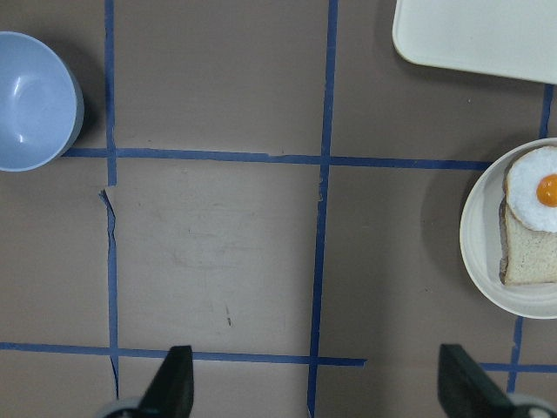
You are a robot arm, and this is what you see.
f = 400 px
Q1. How far does the camera sit from the spot at (x=413, y=75)?
a. 0.44 metres
b. 1.89 metres
c. 0.91 metres
A1. a.

Q2. Are the camera and the spot at (x=403, y=321) separated by more than 1 metre?
a. No
b. Yes
A2. a.

Q3. How distant is the spot at (x=403, y=321) from the spot at (x=322, y=84)?
a. 0.29 metres
b. 0.97 metres
c. 0.53 metres
A3. a.

Q4. Tell me how far into the scene the spot at (x=504, y=218) sits, measured from the camera.
a. 0.22 metres
b. 0.45 metres
A4. b.

Q5. The spot at (x=94, y=380) is how far from the spot at (x=348, y=140)?
a. 0.14 metres
b. 0.29 metres
c. 0.20 metres
d. 0.42 metres
A5. d.

Q6. distance camera the spot at (x=348, y=140)
a. 0.18 metres
b. 0.29 metres
c. 0.45 metres
A6. c.

